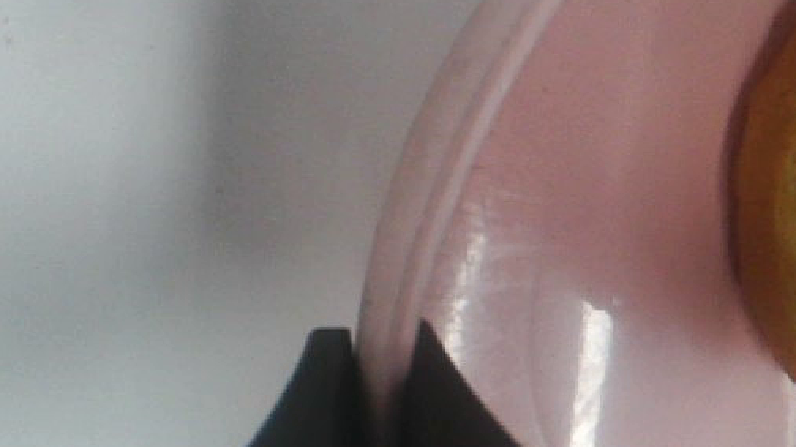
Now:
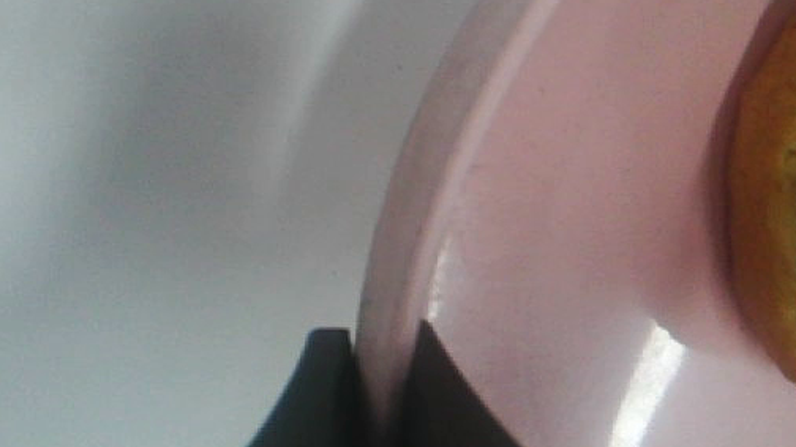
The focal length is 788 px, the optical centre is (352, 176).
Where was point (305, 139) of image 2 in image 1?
[91, 306]
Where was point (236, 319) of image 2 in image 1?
out of view
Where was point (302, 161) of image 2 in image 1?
[98, 331]
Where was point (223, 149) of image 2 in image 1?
out of view
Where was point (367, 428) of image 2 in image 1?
on the gripper
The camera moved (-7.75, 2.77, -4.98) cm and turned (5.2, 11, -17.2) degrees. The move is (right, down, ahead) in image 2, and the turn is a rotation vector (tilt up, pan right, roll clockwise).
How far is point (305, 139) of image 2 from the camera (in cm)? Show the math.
Match in image 1: (91, 306)
Lens distortion: small
Corrected for the turn = (91, 306) rotated by (-5.2, -11, 17.2) degrees = (-137, 278)
Parallax in x = -137 - 305 = -442 px
Pixels from centre = -137 - 352 = -489 px
Depth = (focal length · move right - pixels from centre · move ahead) / parallax = (788 · (-7.75) - (-489) · (-4.98)) / (-442) = (-6107 - 2435.22) / (-442) = -8542.22 / (-442) = 19.3 cm
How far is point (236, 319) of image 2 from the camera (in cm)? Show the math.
Match in image 1: out of view, so can't triangulate
Estimated depth ≈ 19.6 cm
